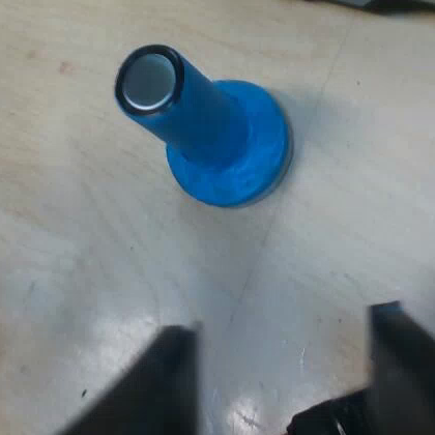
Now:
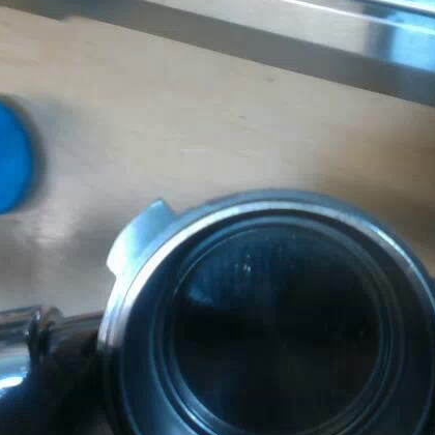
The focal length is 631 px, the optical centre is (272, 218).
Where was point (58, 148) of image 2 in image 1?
[312, 144]
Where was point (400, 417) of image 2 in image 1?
out of view
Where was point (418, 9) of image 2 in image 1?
out of view
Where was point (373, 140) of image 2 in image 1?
out of view
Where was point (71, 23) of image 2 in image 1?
[349, 19]
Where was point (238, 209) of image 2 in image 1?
out of view
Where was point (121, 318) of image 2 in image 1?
out of view
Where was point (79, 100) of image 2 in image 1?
[344, 96]
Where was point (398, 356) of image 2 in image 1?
out of view
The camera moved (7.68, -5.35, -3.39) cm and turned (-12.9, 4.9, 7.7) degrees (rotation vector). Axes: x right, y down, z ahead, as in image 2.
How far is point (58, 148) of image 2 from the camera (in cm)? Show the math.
Same point in image 1: (312, 144)
Lens distortion: small
Corrected for the turn = (312, 144) rotated by (12.9, -4.9, -7.7) degrees = (238, -7)
Parallax in x = 238 − 58 = 180 px
Pixels from centre = 238 − 272 = -34 px
Depth = (focal length × move right − pixels from centre × move ahead) / parallax = (631 × 7.68 − (-34) × (-3.39)) / 180 = (4846.08 − 115.26) / 180 = 4730.82 / 180 = 26.3 cm
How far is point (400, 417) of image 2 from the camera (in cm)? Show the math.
Same point in image 1: out of view, so can't triangulate
Estimated depth ≈ 11.3 cm
